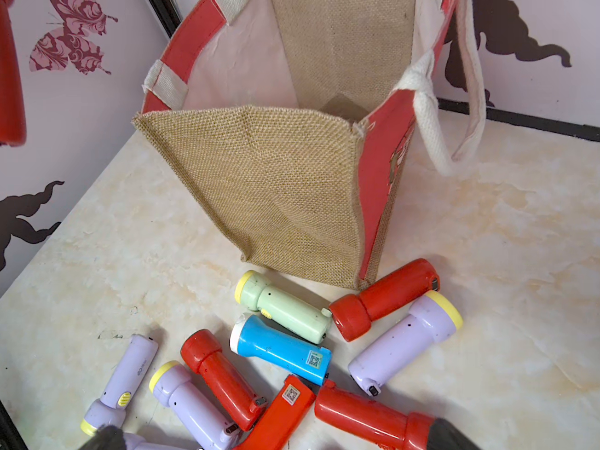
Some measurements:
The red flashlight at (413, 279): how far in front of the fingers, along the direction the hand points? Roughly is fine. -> The red flashlight at (413, 279) is 237 mm ahead.
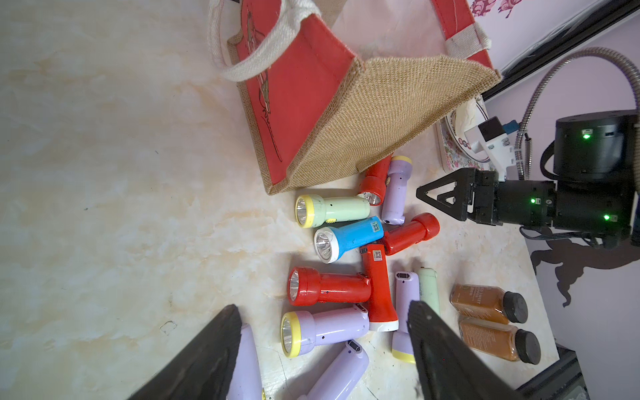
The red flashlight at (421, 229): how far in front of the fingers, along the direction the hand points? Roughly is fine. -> The red flashlight at (421, 229) is 269 mm ahead.
